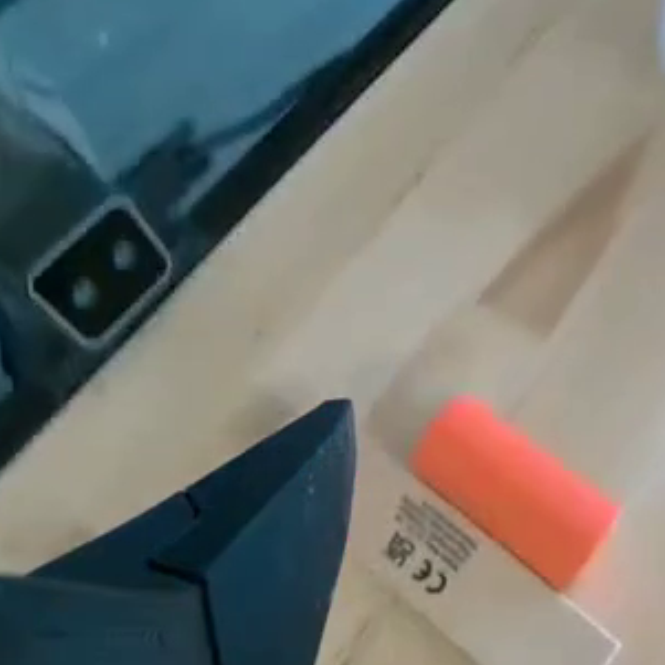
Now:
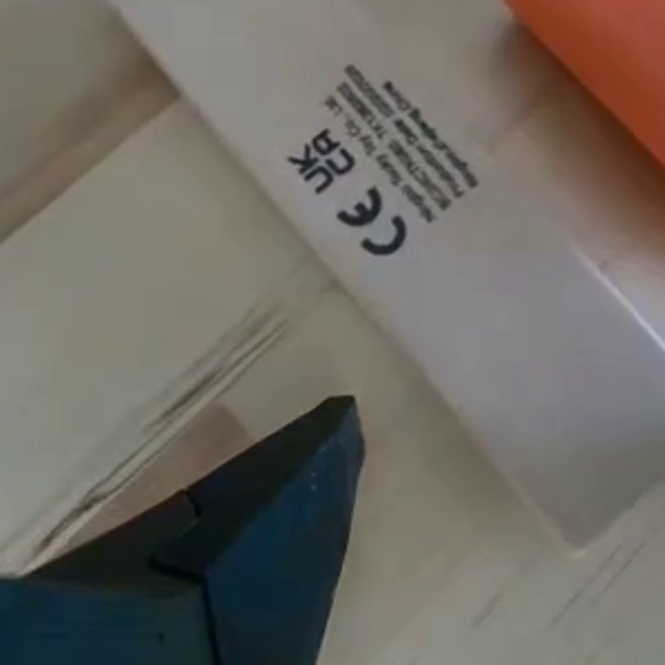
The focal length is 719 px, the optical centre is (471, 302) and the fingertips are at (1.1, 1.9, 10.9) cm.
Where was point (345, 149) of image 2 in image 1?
[409, 540]
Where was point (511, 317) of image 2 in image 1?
[505, 614]
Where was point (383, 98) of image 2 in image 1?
[423, 510]
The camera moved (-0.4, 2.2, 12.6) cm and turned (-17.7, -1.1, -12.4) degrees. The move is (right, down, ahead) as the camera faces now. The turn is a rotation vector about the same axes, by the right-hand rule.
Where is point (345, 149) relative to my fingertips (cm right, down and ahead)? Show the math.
Match in image 1: (409, 540)
Lens distortion: small
With the camera's turn undone = (409, 540) rotated by (17.7, 1.1, 12.4) degrees = (402, 295)
Shift in y = 295 − 149 = 146 px
Pixels from centre = 295 − 302 = -7 px
Depth = (focal length × move down − pixels from centre × move ahead) ÷ shift = (719 × 2.2 − (-7) × 12.6) ÷ 146 = (1581.8 − (-88.2)) ÷ 146 = 1670 ÷ 146 = 11.4 cm
Right of the camera = (x − centre x) × depth ÷ focal length = (345 − 471) × 11.4 ÷ 719 = -2.0 cm
Down from the camera = (y − centre y) × depth ÷ focal length = (149 − 302) × 11.4 ÷ 719 = -2.4 cm
From the fingertips = (right, down, depth) − fingertips = (-2.0, -2.4, 11.4) − (1.1, 1.9, 10.9) = (-3.1, -4.3, 0.5) cm
Would closing now pinch that exact spot? no
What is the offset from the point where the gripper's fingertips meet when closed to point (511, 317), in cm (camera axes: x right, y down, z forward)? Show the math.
Match in image 1: (505, 614)
Lens distortion: too large to triangulate
Depth by eye ≈ 10.4 cm
Right of the camera = (x − centre x) × depth ÷ focal length = (511 − 471) × 10.4 ÷ 719 = 0.6 cm
Down from the camera = (y − centre y) × depth ÷ focal length = (317 − 302) × 10.4 ÷ 719 = 0.2 cm
From the fingertips = (right, down, depth) − fingertips = (0.6, 0.2, 10.4) − (1.1, 1.9, 10.9) = (-0.5, -1.7, -0.5) cm
Would closing now pinch that exact spot? maybe
